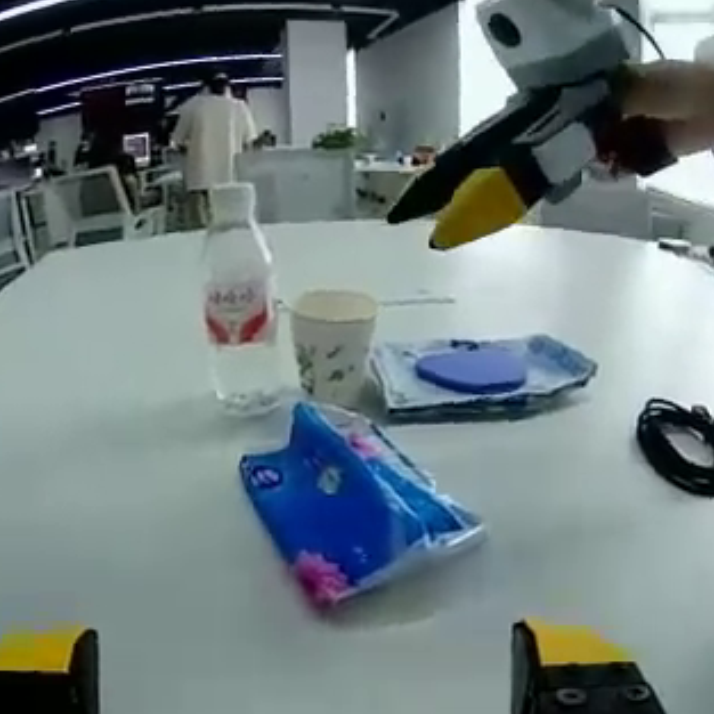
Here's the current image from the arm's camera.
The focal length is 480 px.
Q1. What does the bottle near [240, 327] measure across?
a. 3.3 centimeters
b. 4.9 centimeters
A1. b

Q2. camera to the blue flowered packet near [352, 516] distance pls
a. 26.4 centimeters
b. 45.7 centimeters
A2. a

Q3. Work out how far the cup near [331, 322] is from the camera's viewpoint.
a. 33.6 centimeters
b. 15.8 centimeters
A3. a

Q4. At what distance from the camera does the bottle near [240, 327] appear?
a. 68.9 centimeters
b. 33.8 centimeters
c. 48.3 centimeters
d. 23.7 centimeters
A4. b

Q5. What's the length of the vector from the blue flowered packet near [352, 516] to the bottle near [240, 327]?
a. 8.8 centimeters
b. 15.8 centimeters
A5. b

